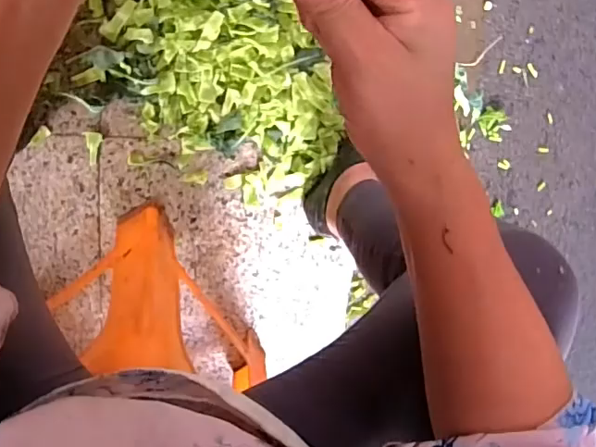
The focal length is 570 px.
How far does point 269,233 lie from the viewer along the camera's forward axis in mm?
794

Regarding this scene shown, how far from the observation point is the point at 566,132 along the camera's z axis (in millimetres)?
1117

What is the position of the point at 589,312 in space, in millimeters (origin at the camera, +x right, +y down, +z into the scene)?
(760, 223, 1323)

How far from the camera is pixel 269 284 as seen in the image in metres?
0.822

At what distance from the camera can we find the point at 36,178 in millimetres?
693

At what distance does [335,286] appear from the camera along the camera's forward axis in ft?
2.751

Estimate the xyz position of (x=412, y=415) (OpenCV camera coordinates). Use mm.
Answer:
(83, 133, 380)

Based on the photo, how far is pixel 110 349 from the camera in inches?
20.03

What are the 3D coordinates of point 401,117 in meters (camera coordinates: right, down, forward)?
(0.044, -0.044, 0.234)

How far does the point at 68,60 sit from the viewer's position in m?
0.647

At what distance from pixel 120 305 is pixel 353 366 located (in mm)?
261

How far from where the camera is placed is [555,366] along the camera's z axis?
28.8cm

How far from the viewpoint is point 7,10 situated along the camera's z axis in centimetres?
19.3
